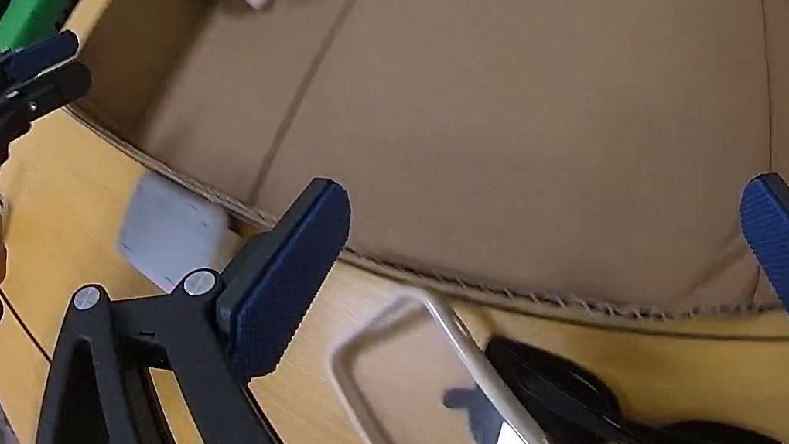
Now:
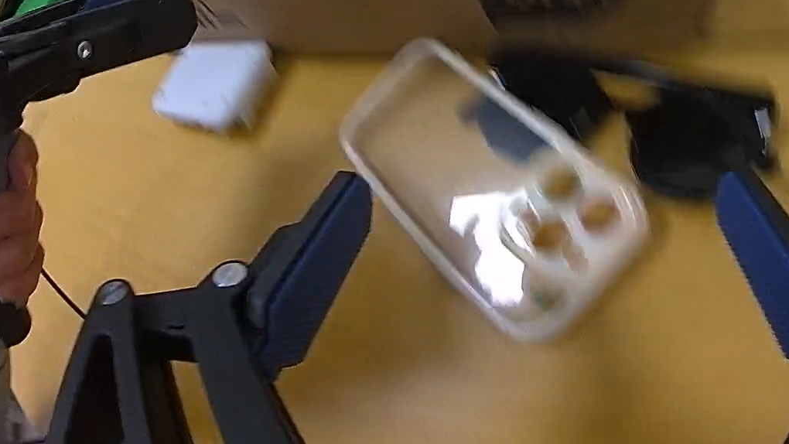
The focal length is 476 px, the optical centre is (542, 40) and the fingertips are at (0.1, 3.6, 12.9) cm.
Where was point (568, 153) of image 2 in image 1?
out of view
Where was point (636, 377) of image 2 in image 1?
out of view
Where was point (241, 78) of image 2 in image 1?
[200, 243]
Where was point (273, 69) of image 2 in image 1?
[234, 234]
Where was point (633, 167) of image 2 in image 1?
out of view
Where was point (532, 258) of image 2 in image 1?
out of view
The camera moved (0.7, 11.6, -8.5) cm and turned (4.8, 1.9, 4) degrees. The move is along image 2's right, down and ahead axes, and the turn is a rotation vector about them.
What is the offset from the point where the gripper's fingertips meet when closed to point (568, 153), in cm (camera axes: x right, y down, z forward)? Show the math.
In image 1: out of view, so can't triangulate
Estimated depth ≈ 17.6 cm
Right of the camera = (x − centre x) × depth / focal length = (568 − 542) × 17.6 / 476 = 1.0 cm
Down from the camera = (y − centre y) × depth / focal length = (153 − 40) × 17.6 / 476 = 4.2 cm
From the fingertips = (right, down, depth) − fingertips = (1.0, 4.2, 17.6) − (0.1, 3.6, 12.9) = (0.9, 0.6, 4.7) cm
Between the fingers? no
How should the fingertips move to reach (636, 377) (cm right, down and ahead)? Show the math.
In image 1: out of view, so can't triangulate
Estimated depth ≈ 13.4 cm
Right of the camera ≈ 3.3 cm
Down from the camera ≈ 11.8 cm
From the fingertips = (right, down, depth) − fingertips = (3.3, 11.8, 13.4) − (0.1, 3.6, 12.9) = (3.2, 8.2, 0.5) cm
Between the fingers? no
